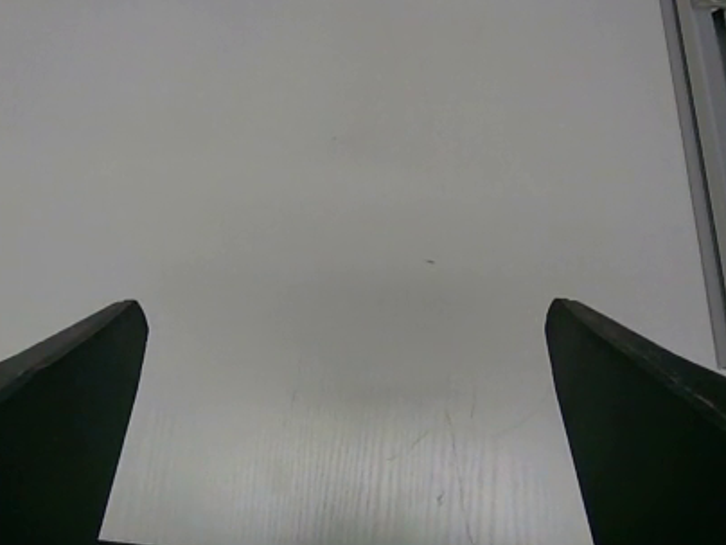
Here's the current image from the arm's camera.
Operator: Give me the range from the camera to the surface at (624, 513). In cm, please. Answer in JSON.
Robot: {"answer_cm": 11.3}
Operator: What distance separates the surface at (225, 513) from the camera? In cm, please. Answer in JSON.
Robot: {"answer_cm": 40.6}
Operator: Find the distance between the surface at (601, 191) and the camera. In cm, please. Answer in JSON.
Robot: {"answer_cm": 46.9}
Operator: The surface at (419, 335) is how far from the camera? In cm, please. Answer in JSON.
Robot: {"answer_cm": 43.9}
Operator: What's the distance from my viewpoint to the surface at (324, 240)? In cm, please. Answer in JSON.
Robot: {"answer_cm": 46.2}
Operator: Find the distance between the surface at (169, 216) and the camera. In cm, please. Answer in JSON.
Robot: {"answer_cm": 47.3}
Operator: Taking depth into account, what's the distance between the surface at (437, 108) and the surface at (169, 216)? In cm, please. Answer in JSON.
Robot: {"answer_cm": 20.2}
